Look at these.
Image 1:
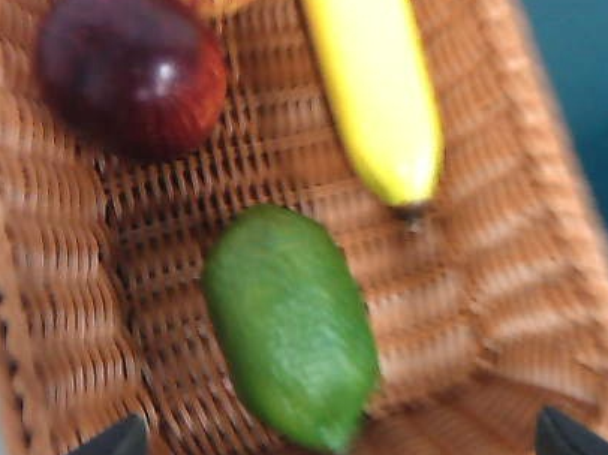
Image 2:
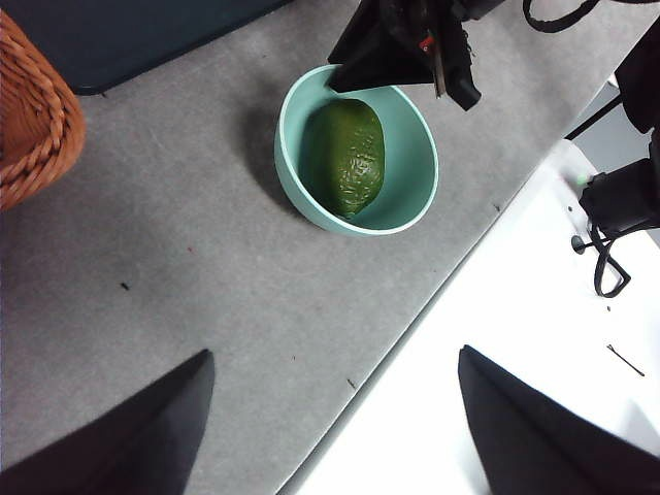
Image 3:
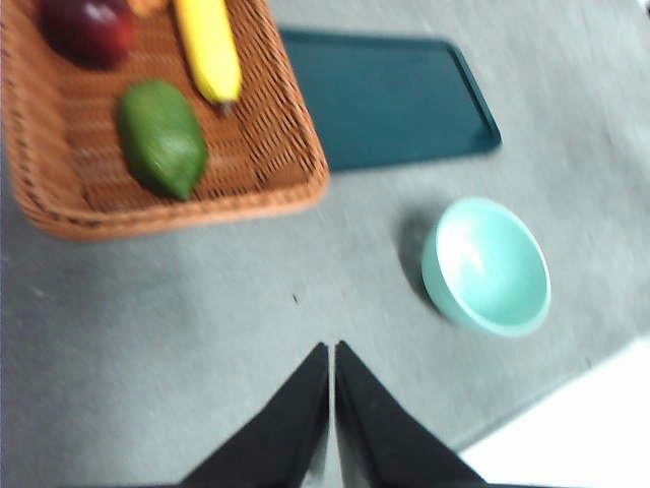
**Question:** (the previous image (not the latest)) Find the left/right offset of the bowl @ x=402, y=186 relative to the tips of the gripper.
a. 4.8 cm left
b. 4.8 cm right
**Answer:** b.

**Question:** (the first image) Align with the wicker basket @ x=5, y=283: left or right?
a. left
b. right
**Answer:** a.

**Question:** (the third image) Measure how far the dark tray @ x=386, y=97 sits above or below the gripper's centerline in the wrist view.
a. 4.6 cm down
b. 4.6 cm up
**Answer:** b.

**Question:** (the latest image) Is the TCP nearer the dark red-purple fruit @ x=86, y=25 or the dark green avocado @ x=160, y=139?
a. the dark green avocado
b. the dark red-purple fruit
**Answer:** a.

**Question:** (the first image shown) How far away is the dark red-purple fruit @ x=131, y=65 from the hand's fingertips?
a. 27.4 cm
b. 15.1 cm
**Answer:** b.

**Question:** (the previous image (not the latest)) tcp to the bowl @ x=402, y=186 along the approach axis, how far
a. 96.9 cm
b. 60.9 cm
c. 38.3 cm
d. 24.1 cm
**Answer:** d.

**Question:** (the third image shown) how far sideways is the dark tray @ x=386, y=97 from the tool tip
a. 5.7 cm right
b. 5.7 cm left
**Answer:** a.

